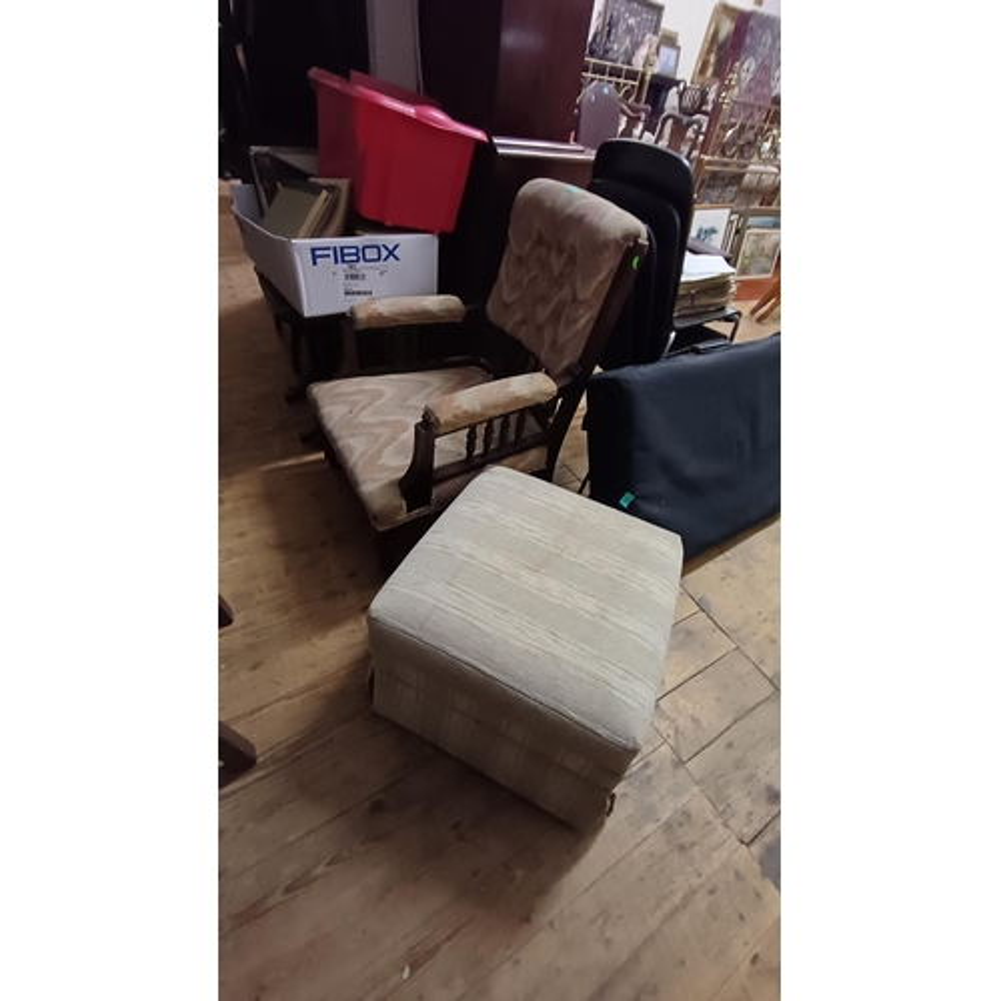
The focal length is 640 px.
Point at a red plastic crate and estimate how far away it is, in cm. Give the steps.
Position in the image: (393, 155)
Edge pixels: (309, 75), (459, 203)
Span in pixels = √((459 − 309)² + (203 − 75)²) = 197 px
True span ≈ 49.4 cm
Depth = focal length × true span ÷ span in pixels = 640 × 49.4 ÷ 197 = 160.5 cm
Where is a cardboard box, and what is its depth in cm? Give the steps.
Position in the image: (337, 263)
Edge pixels: (245, 245), (437, 281)
Span in pixels = √((437 − 245)² + (281 − 245)²) = 195 px
True span ≈ 51.0 cm
Depth = focal length × true span ÷ span in pixels = 640 × 51.0 ÷ 195 = 167.4 cm
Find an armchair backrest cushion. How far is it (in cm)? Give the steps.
Position in the image: (559, 269)
Edge pixels: (535, 355), (581, 191)
Span in pixels = √((581 − 535)² + (355 − 191)²) = 170 px
True span ≈ 37.9 cm
Depth = focal length × true span ÷ span in pixels = 640 × 37.9 ÷ 170 = 142.7 cm
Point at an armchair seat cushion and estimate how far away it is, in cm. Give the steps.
Position in the image: (391, 435)
Edge pixels: (317, 419), (545, 461)
Span in pixels = √((545 − 317)² + (461 − 419)²) = 232 px
True span ≈ 51.7 cm
Depth = focal length × true span ÷ span in pixels = 640 × 51.7 ÷ 232 = 142.6 cm
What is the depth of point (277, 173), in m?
1.789
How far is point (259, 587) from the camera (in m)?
1.468
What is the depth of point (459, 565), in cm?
110.9
